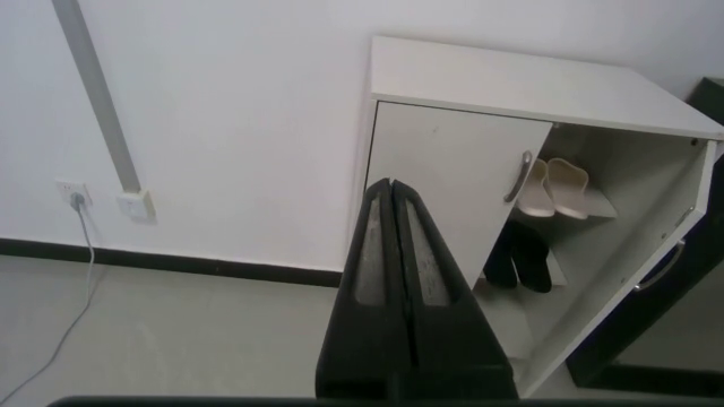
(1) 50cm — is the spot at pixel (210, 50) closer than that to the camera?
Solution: Nope
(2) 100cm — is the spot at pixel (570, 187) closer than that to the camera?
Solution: Yep
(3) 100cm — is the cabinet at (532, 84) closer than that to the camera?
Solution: Yep
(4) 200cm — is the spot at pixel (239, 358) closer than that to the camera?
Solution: Yep
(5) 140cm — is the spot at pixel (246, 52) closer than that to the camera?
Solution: Yep
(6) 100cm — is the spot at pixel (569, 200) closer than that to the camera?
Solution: Yep
